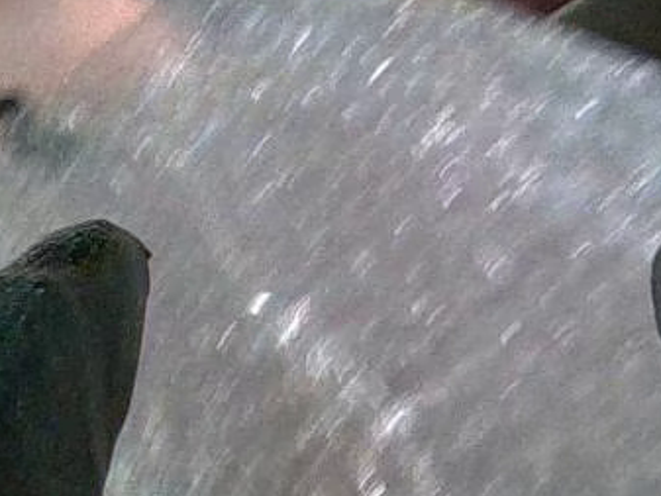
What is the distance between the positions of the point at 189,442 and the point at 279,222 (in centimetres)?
5.0

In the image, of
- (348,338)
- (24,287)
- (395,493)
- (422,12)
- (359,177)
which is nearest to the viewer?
(24,287)

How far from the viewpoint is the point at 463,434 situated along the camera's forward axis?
0.12 metres

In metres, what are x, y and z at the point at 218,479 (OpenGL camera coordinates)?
(-0.018, -0.037, -0.126)

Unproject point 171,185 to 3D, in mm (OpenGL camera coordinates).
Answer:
(-36, 14, -176)

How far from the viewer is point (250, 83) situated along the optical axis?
0.19 m

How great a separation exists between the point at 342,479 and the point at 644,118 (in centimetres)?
10.0

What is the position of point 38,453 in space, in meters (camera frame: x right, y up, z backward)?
(-0.026, -0.018, -0.071)

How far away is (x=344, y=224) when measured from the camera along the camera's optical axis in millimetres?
158

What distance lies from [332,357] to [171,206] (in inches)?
2.21

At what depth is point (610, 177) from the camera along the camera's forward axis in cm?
15.4

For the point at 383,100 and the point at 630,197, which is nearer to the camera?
the point at 630,197

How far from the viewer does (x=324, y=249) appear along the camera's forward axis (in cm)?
15.5

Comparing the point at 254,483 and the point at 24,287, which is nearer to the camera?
the point at 24,287

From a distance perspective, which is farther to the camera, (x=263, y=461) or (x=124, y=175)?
(x=124, y=175)

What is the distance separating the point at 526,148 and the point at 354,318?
5.5cm

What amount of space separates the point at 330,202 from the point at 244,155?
0.03m

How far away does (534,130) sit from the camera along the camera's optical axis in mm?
166

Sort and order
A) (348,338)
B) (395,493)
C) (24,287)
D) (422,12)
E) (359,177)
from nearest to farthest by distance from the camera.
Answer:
1. (24,287)
2. (395,493)
3. (348,338)
4. (359,177)
5. (422,12)

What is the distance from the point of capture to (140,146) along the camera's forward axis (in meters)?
0.19

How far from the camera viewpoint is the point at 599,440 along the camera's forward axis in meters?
0.12

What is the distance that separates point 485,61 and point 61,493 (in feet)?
0.46

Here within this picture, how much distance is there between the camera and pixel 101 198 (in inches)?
7.01
